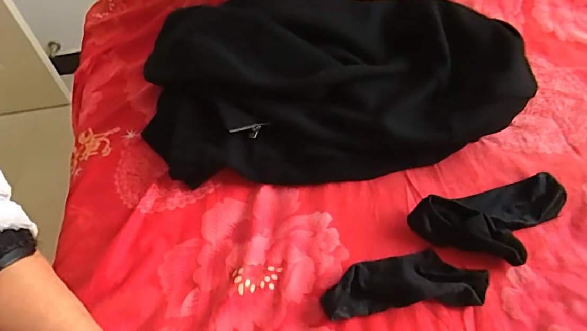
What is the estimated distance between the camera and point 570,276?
52.4cm

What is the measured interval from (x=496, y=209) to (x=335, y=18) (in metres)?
0.395

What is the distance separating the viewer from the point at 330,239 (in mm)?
578

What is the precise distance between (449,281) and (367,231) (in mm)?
128

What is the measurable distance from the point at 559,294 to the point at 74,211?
2.280 feet

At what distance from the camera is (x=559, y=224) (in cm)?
57.7

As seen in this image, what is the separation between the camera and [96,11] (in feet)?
3.266

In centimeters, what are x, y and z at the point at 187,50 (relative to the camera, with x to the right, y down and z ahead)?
(-16.5, -17.9, 64.0)

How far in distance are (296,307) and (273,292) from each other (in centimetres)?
3.7

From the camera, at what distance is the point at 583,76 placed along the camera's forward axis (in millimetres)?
768

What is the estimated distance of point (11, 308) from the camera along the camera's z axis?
0.256 meters

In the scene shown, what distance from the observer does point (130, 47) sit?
33.98 inches

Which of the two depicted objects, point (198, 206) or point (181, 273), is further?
point (198, 206)

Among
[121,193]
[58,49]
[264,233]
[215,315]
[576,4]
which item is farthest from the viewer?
[58,49]

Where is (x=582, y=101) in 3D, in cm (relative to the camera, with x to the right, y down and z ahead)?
(50.9, -11.3, 72.5)

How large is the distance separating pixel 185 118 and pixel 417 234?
0.386m

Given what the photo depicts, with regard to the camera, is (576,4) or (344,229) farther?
(576,4)

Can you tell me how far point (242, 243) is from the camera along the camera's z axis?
58.0cm

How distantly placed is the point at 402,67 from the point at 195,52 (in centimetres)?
32.3

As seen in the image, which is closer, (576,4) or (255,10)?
(255,10)

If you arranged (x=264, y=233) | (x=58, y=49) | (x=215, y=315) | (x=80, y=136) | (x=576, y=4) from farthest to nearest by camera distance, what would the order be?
(x=58, y=49), (x=576, y=4), (x=80, y=136), (x=264, y=233), (x=215, y=315)

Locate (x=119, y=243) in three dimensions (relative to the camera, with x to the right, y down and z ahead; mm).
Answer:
(-249, 112, 589)

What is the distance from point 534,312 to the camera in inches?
19.68
